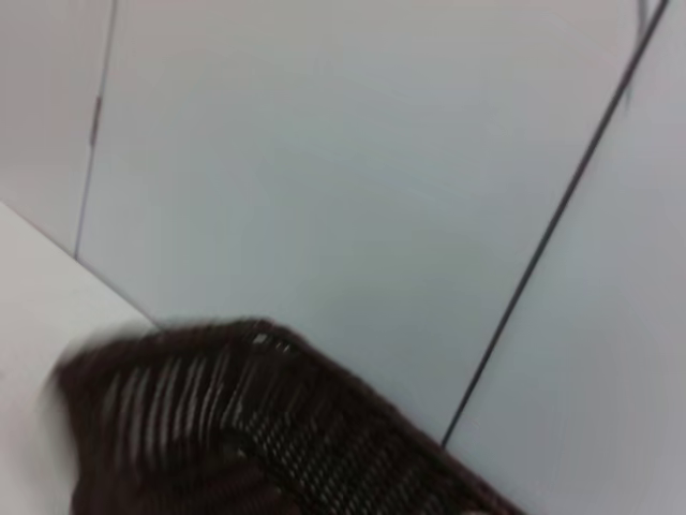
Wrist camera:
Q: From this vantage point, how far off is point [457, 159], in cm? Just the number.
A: 39.0
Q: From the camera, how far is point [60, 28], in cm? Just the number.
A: 58.8
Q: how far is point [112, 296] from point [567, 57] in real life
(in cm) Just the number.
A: 44.5
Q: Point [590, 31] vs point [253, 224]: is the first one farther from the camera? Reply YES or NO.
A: NO
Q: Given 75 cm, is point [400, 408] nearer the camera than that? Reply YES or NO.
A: YES
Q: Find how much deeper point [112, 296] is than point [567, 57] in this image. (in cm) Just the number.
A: 25.8
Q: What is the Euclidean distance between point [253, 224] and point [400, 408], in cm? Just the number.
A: 17.7
